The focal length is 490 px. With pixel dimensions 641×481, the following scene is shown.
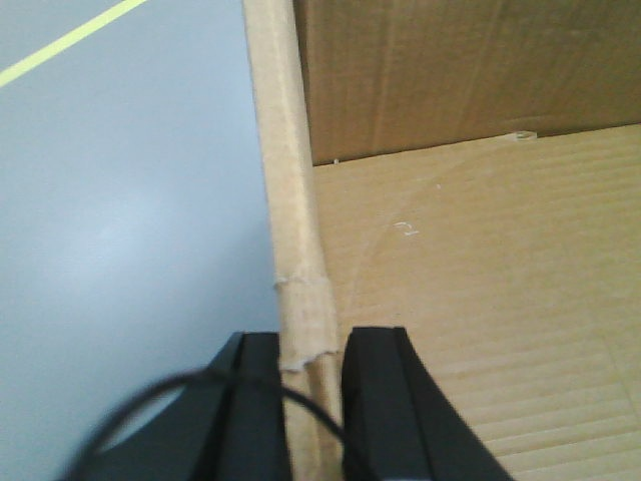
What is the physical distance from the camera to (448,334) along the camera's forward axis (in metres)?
0.280

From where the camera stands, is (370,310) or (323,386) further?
(370,310)

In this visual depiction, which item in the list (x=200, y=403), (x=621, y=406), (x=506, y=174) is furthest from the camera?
(x=506, y=174)

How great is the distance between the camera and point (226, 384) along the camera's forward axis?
8.8cm

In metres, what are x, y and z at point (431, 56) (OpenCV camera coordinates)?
(0.066, -0.087, 0.261)

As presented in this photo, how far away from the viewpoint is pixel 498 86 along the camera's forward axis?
293 mm

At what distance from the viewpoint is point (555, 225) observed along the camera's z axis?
0.312m

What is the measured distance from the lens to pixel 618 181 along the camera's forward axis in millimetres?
324

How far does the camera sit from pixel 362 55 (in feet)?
0.829

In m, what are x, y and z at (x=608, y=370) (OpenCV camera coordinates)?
(0.164, 0.081, 0.270)

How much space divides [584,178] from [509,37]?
0.408 ft

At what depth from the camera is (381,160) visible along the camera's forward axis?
333 millimetres

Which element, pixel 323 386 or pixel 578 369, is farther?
pixel 578 369

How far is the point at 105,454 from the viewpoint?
7.0 centimetres

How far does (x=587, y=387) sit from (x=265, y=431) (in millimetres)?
249

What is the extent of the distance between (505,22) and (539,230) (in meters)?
0.132

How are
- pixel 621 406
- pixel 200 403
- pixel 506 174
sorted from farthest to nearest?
pixel 506 174, pixel 621 406, pixel 200 403

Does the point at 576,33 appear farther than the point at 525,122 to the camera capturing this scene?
No

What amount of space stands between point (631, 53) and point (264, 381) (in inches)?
11.52

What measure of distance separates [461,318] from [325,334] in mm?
217

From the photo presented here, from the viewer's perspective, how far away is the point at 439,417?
0.080 m

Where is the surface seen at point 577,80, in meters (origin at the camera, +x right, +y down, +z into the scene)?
(0.162, -0.084, 0.296)
